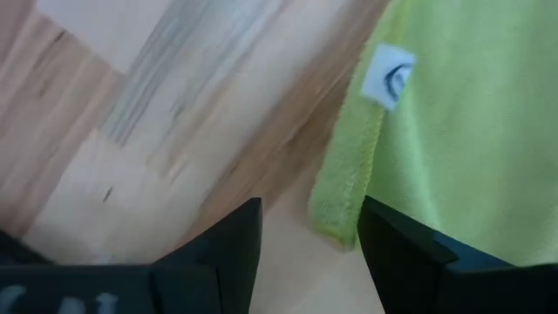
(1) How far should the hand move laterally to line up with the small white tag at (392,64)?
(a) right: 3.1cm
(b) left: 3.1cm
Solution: a
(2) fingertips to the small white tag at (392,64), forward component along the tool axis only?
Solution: 1.3cm
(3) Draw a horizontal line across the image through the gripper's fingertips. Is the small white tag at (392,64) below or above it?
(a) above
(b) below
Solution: a
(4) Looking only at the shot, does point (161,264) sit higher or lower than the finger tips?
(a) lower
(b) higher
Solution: a
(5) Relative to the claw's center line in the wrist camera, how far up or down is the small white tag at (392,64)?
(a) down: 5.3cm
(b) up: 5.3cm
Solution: b
